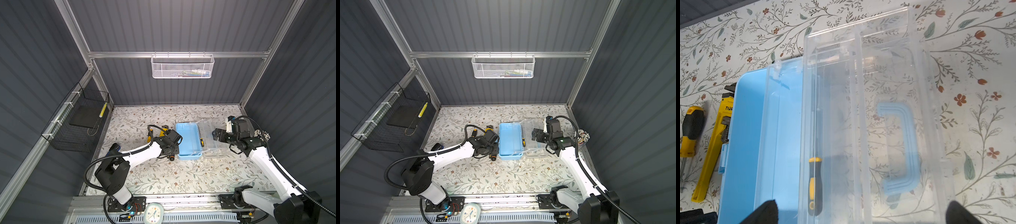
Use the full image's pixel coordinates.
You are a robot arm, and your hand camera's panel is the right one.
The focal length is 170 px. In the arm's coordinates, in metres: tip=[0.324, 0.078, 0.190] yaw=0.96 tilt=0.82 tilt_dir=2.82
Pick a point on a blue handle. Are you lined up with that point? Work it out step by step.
Blue handle: pixel (910, 148)
Where the gripper would land if lowered straight down: (894, 185)
Offset right in the picture ≈ 0.026 m
Offset up in the picture ≈ 0.050 m
Picture right, in the arm's axes = (cos(yaw), sin(yaw)) = (cos(0.96), sin(0.96)) = (0.574, 0.819)
Picture up, in the arm's axes = (-sin(yaw), cos(yaw)) = (-0.819, 0.574)
Move = offset right × picture right + offset up × picture up = 0.026 × (0.574, 0.819) + 0.050 × (-0.819, 0.574) = (-0.026, 0.050) m
New position = tip + move = (0.324, 0.078) + (-0.026, 0.050) = (0.298, 0.128) m
Length of the move = √((-0.026)² + 0.050²) = 0.056 m
Lined up (within 0.02 m)? 0.056 ≥ 0.02, so no
